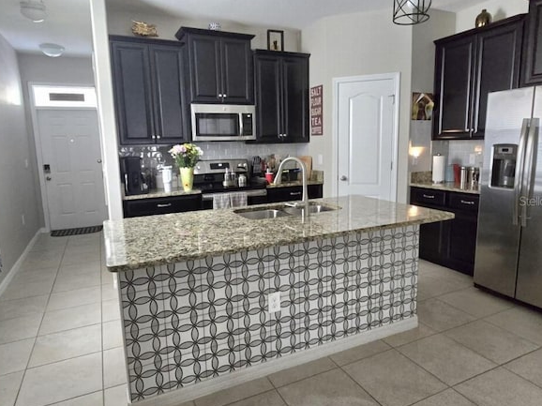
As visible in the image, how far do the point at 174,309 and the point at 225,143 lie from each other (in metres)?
2.98

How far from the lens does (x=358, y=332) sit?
253 centimetres

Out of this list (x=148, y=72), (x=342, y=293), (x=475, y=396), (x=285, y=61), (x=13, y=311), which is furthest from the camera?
(x=285, y=61)

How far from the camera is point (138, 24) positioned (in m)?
3.74

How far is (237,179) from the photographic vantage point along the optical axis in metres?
4.44

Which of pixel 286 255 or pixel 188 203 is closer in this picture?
pixel 286 255

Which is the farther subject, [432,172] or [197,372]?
[432,172]

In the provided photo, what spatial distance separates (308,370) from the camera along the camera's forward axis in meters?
2.27

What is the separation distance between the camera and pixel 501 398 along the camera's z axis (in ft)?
6.47

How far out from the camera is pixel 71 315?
3.09 meters

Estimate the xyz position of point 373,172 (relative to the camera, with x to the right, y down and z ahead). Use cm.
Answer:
(121, -37, 425)

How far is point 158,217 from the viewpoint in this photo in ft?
8.26

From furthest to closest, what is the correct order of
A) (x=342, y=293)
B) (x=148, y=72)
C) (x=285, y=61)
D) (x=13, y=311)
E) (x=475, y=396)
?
(x=285, y=61) → (x=148, y=72) → (x=13, y=311) → (x=342, y=293) → (x=475, y=396)

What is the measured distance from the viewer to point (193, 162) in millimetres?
3952

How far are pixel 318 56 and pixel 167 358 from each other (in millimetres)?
3768

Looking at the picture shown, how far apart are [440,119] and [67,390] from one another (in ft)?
13.7

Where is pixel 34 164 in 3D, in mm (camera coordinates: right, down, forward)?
(-3755, -611, 5763)

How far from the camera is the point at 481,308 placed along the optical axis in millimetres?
3030

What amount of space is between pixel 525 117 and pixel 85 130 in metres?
6.00

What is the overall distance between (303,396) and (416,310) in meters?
1.40

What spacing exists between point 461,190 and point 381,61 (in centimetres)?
167

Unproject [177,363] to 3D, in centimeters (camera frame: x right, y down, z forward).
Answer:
(-51, 88, 198)

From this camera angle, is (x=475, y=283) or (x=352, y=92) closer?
(x=475, y=283)
